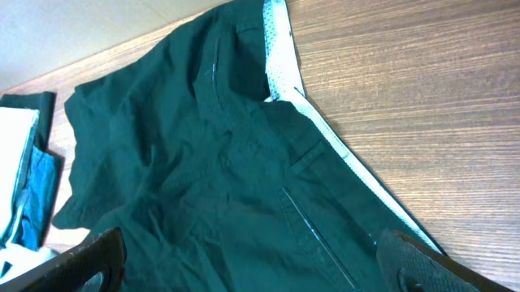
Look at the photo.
Input: L/R offset to the dark cloth at pixel <210, 171> from the tips?
Output: 2.7 inches to the left
Input: how far ahead of the gripper tips is the dark cloth at pixel <210, 171> along its axis
Output: 10.0 inches
